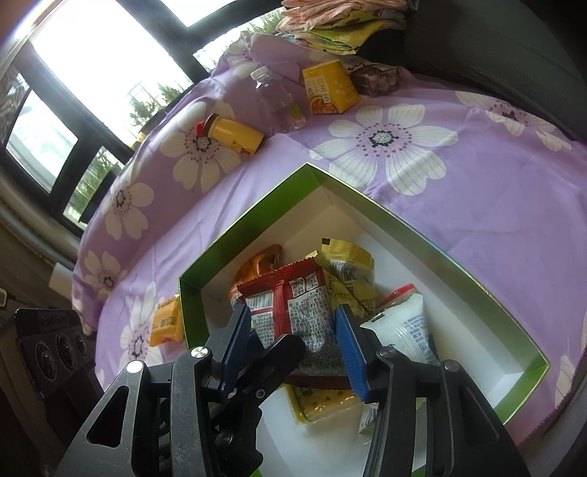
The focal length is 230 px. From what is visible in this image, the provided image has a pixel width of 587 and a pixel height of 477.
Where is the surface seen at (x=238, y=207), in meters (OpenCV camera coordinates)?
(-0.091, -0.073, 0.372)

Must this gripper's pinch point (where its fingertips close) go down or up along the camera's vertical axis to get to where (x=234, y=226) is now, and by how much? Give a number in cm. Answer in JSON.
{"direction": "up", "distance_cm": 6.2}

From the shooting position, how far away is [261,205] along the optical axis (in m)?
0.233

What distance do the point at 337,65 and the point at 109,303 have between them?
0.887 meters

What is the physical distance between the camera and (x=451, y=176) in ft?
0.695

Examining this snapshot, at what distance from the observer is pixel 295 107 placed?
423 millimetres

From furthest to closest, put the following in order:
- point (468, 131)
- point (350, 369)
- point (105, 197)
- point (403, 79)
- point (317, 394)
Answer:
point (105, 197) → point (403, 79) → point (468, 131) → point (317, 394) → point (350, 369)

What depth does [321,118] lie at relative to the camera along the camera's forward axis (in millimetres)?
422

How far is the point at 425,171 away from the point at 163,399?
0.313m

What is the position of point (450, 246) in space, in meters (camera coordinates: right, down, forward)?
(0.149, -0.005, 0.175)

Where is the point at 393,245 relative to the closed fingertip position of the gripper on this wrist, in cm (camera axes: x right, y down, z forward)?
(8.5, -4.1, 5.1)

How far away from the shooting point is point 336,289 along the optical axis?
152mm

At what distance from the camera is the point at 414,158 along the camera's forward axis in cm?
25.1

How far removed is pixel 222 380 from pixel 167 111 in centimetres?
136.8

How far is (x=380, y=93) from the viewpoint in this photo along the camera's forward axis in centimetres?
37.1

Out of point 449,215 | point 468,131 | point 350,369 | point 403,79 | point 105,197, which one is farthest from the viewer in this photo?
point 105,197

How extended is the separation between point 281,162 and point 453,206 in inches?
11.24

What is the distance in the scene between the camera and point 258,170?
1.335ft

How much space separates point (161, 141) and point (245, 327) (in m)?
0.580

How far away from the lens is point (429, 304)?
15.7 centimetres

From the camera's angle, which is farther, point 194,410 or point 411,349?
point 411,349

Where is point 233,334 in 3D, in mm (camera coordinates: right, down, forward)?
(-25, 35, 89)

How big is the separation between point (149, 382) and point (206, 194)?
49.9 centimetres

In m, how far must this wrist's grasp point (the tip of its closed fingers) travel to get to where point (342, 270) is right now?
0.049

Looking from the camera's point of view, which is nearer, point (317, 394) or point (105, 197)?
point (317, 394)

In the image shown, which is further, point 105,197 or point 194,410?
point 105,197

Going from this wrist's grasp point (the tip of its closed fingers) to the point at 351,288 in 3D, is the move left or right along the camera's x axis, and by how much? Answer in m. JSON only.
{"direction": "right", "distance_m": 0.041}
